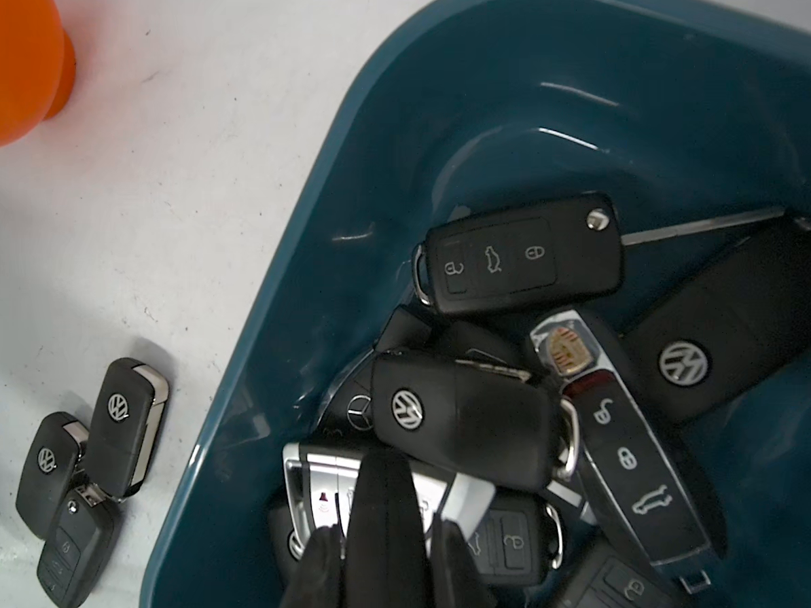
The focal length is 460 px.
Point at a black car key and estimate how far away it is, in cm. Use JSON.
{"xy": [80, 539], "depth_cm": 23.8}
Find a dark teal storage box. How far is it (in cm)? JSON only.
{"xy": [560, 81], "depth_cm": 14.2}
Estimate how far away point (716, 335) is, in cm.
13.4
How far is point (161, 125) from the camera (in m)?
0.23
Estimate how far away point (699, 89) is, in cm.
11.2
